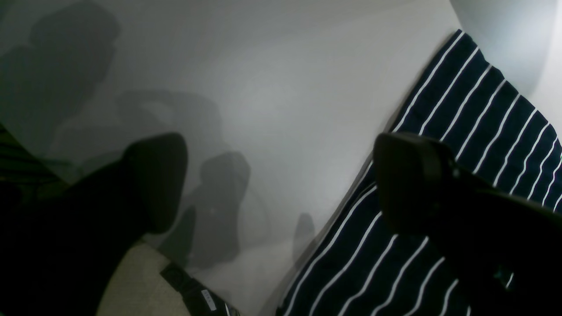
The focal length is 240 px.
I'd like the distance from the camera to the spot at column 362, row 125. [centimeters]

Roughly 24.6 cm from the viewpoint.

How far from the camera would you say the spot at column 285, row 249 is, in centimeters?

Approximately 21.6 cm.

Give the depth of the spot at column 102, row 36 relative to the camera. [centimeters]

That's 21.6 cm.

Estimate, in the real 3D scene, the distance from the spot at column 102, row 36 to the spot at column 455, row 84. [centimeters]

That's roughly 36.6 cm.

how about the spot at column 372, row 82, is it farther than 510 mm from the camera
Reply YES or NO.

NO

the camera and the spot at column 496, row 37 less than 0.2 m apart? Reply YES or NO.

NO

